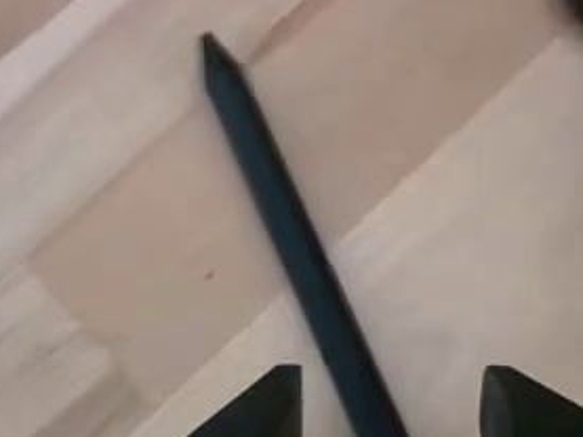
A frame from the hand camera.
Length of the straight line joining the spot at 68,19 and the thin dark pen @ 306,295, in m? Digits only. 0.098
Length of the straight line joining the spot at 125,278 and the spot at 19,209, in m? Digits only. 0.032
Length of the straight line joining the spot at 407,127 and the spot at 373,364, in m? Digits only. 0.059
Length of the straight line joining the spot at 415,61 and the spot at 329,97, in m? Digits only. 0.024
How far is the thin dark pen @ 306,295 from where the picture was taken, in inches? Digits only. 5.9
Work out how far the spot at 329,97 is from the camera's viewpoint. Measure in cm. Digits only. 17.1
